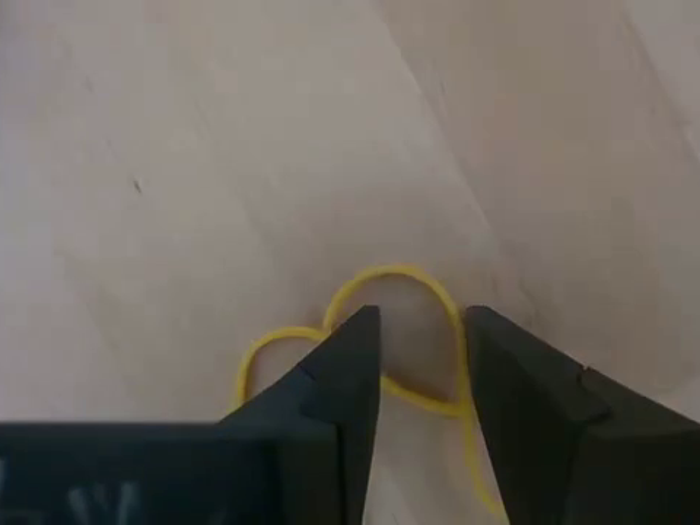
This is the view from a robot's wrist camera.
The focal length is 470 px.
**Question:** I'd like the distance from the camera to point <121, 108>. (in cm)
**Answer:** 10.5 centimeters.

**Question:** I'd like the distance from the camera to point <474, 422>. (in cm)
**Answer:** 10.3 centimeters.

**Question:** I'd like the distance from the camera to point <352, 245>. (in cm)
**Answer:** 10.3 centimeters.

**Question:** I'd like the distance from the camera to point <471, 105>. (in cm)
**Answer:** 9.8 centimeters.

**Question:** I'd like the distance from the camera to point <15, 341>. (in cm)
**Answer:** 11.2 centimeters.

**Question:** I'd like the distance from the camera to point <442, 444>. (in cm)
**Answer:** 10.4 centimeters.

